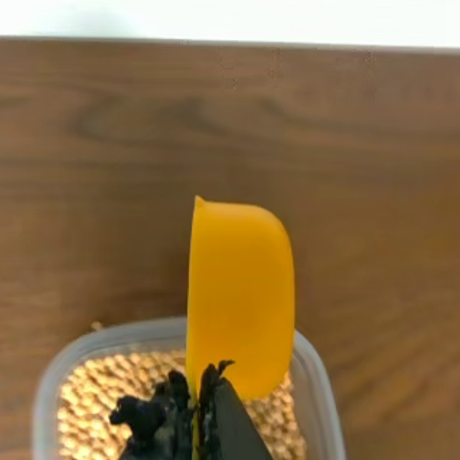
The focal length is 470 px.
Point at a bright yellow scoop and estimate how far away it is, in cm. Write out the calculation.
Pixel: (241, 264)
Opposite edges: (189, 297), (293, 300)
Span in pixels = sqrt((293 - 189)**2 + (300 - 297)**2) = 104 px
True span ~ 2.8 cm
Depth = focal length * true span / span in pixels = 470 * 2.8 / 104 = 12.7 cm
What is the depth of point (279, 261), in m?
0.127
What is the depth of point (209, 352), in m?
0.119
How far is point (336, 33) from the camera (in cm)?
46.6
